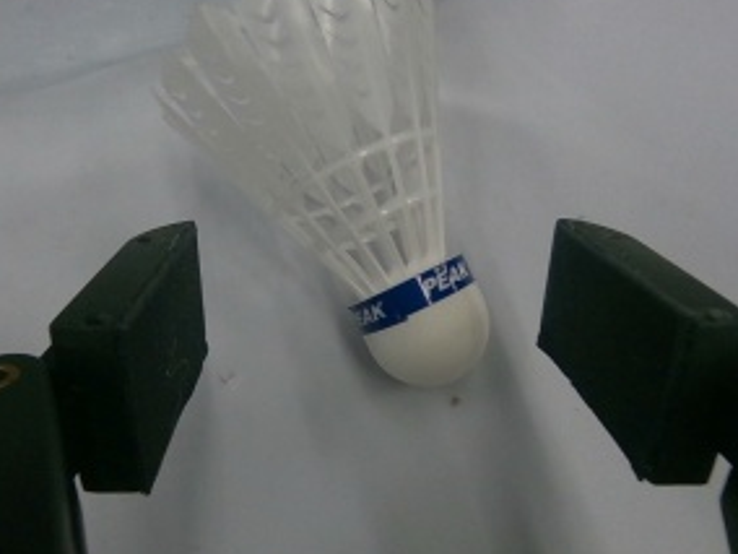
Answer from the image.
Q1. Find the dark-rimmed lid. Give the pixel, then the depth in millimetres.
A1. Can't see any dark-rimmed lid.

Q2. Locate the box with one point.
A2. Not in the image.

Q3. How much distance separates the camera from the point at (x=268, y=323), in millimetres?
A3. Approximately 131 mm.

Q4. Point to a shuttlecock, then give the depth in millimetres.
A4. (x=375, y=209), 104 mm

